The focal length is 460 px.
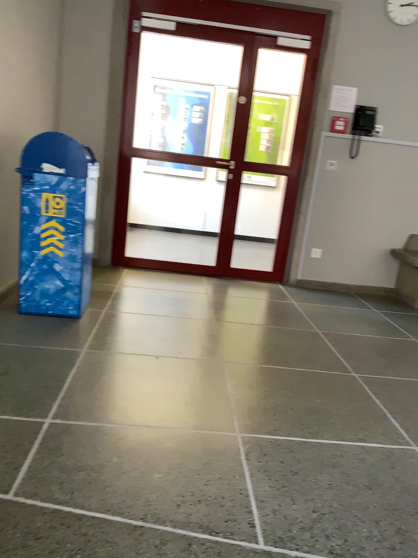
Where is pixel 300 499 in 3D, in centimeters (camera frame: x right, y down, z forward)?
(29, 72, 148)

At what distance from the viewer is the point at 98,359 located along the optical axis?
2.30m

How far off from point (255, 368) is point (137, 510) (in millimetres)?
1191

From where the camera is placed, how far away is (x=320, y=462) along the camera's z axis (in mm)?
1680

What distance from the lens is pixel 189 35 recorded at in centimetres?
398

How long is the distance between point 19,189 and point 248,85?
226 centimetres

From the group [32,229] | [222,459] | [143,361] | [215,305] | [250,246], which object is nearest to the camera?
[222,459]

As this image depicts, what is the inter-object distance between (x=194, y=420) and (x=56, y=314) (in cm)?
133

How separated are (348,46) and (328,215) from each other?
58.0 inches

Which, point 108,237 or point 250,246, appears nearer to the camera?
point 108,237

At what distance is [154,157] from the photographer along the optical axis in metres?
4.24

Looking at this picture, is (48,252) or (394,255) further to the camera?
(394,255)

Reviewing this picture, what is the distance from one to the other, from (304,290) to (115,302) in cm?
184

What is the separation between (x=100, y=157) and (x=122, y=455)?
306 cm

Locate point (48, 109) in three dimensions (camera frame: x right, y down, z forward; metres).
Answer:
(-1.22, -1.24, 3.53)

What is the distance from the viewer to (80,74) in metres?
3.95

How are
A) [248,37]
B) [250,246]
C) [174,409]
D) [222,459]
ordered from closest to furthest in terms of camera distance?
[222,459] → [174,409] → [248,37] → [250,246]

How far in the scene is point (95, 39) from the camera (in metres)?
3.90

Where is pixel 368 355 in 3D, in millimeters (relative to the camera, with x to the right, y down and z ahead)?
(970, 500, 2824)

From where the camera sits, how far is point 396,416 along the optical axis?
2.08 metres

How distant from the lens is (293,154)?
4246 millimetres

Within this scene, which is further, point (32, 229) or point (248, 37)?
point (248, 37)

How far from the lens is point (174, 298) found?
351cm
